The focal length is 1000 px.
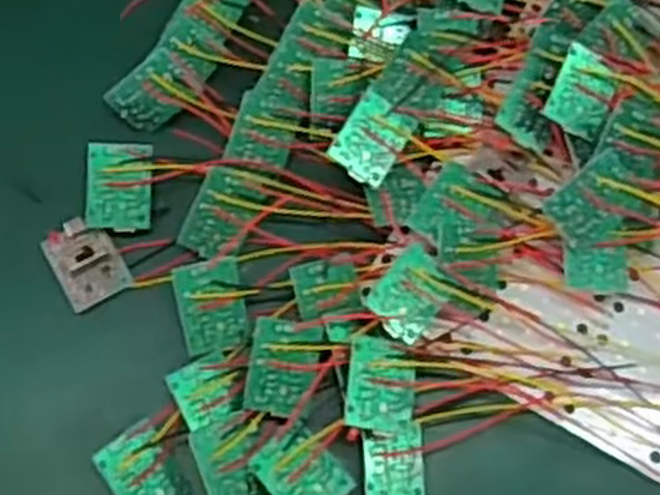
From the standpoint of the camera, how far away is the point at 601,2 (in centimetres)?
44.1

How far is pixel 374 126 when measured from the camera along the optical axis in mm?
415

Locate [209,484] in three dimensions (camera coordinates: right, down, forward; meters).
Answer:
(-0.045, 0.087, 0.375)

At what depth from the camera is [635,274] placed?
420 millimetres

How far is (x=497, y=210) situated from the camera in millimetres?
415

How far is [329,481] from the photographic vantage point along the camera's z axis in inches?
14.87

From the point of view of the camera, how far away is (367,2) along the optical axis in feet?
1.46

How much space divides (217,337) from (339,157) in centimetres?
8.8

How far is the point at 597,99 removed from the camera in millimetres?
423

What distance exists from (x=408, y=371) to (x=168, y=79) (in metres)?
0.16

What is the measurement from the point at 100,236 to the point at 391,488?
0.16m

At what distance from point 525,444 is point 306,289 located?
0.10m

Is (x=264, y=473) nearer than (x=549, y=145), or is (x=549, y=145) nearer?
(x=264, y=473)

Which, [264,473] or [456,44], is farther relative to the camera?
[456,44]

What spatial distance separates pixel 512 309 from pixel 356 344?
0.07 metres

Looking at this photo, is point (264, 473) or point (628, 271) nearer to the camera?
point (264, 473)

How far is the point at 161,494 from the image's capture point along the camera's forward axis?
0.38 metres

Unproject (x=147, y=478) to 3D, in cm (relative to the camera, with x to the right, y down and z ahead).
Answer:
(-6.8, 8.6, 37.9)

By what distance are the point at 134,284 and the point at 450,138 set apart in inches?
5.84

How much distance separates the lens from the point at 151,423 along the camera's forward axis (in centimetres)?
38.5

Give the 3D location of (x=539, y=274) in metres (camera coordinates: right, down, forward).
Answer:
(0.086, 0.011, 0.418)
